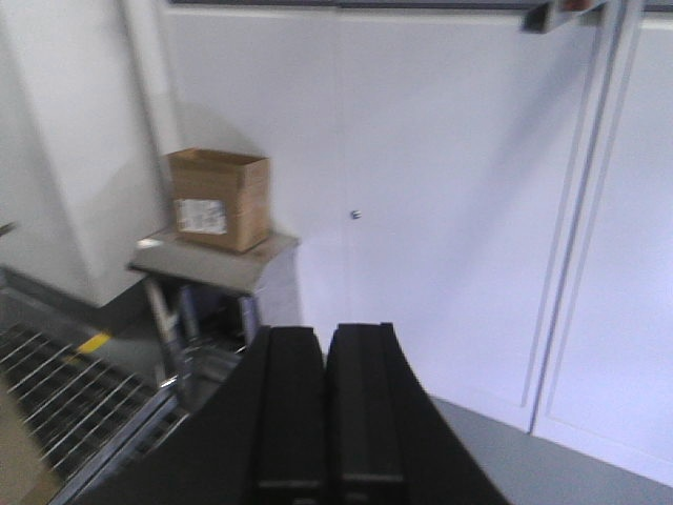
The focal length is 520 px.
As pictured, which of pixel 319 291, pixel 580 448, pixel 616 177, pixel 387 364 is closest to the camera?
pixel 387 364

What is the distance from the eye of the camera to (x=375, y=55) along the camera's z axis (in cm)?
100.1

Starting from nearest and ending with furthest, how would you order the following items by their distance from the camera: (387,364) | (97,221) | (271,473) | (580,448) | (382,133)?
(271,473), (387,364), (382,133), (580,448), (97,221)

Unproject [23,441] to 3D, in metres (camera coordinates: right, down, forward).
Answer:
(-0.470, 0.333, 0.818)

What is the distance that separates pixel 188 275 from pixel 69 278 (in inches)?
23.07

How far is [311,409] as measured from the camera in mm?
88

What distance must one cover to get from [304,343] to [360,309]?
1235 millimetres

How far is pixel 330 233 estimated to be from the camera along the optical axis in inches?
49.72

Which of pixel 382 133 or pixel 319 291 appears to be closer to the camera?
pixel 382 133

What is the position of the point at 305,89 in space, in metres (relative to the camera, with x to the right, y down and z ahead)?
(-0.040, -0.299, 1.120)

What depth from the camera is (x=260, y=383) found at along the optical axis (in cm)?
9.2

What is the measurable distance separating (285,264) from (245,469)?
4.034 feet

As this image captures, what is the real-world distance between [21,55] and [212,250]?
625mm

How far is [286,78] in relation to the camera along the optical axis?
1.13 metres

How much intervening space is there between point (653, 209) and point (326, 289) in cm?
75.7

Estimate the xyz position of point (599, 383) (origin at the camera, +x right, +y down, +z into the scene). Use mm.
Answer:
(561, 315, 1064)

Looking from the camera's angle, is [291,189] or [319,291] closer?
[291,189]

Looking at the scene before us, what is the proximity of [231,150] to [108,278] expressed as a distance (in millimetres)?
590

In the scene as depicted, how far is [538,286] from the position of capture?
103.5 cm

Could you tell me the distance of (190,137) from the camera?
1379 mm

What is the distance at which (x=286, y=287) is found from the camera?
132.6 centimetres

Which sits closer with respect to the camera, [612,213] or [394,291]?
[612,213]

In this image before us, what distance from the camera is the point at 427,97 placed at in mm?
984
